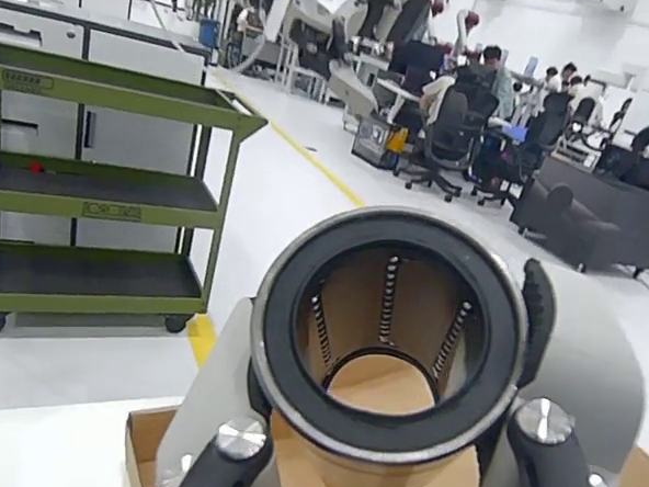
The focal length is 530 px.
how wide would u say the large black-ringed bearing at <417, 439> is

About 5.1 cm.

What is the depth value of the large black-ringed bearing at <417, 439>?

About 9.1 cm.

